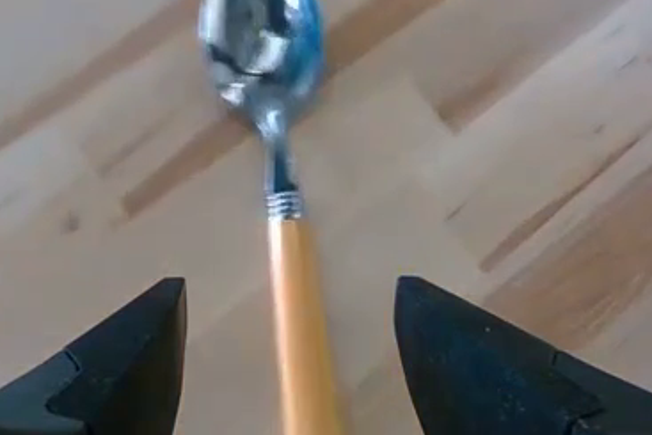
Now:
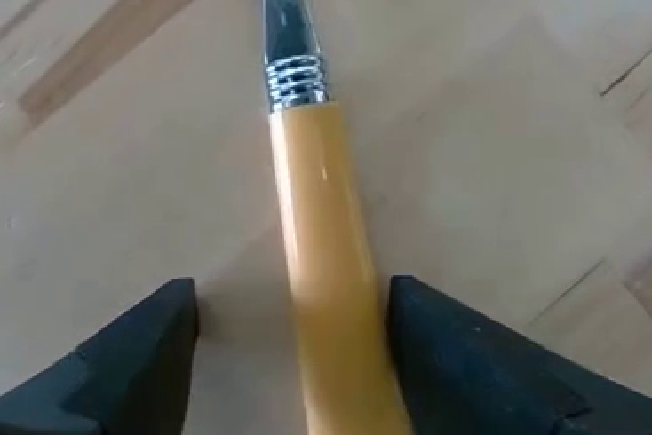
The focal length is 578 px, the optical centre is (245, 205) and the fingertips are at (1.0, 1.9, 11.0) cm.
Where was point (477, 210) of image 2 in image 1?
[377, 283]
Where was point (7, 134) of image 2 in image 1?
[113, 223]
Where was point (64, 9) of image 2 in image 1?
[149, 152]
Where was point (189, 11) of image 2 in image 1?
[222, 159]
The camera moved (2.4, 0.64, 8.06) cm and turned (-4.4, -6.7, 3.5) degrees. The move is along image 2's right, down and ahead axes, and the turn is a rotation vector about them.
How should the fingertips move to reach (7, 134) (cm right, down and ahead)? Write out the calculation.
In image 1: (113, 223)
Lens distortion: small
With the camera's turn undone = (113, 223) rotated by (4.4, 6.7, -3.5) degrees = (183, 184)
Shift in x = 183 - 7 = 176 px
Pixels from centre = 183 - 245 = -62 px
Depth = (focal length · move right - pixels from centre · move ahead) / shift = (578 · 2.4 - (-62) · 8.06) / 176 = (1387.2 - (-499.72)) / 176 = 1886.92 / 176 = 10.7 cm
Right of the camera = (x - centre x) · depth / focal length = (7 - 245) · 10.7 / 578 = -4.4 cm
Down from the camera = (y - centre y) · depth / focal length = (134 - 205) · 10.7 / 578 = -1.3 cm
Offset = (right, down, depth) - fingertips = (-4.4, -1.3, 10.7) - (1.0, 1.9, 11.0) = (-5.4, -3.2, -0.3) cm
Would closing now pinch that exact spot? no
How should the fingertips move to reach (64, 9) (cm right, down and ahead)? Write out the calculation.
In image 1: (149, 152)
Lens distortion: small
With the camera's turn undone = (149, 152) rotated by (4.4, 6.7, -3.5) degrees = (212, 112)
Shift in x = 212 - 64 = 148 px
Pixels from centre = 212 - 245 = -33 px
Depth = (focal length · move right - pixels from centre · move ahead) / shift = (578 · 2.4 - (-33) · 8.06) / 148 = (1387.2 - (-265.98)) / 148 = 1653.18 / 148 = 11.2 cm
Right of the camera = (x - centre x) · depth / focal length = (64 - 245) · 11.2 / 578 = -3.5 cm
Down from the camera = (y - centre y) · depth / focal length = (9 - 205) · 11.2 / 578 = -3.8 cm
Offset = (right, down, depth) - fingertips = (-3.5, -3.8, 11.2) - (1.0, 1.9, 11.0) = (-4.5, -5.7, 0.2) cm
Would closing now pinch that exact spot? no
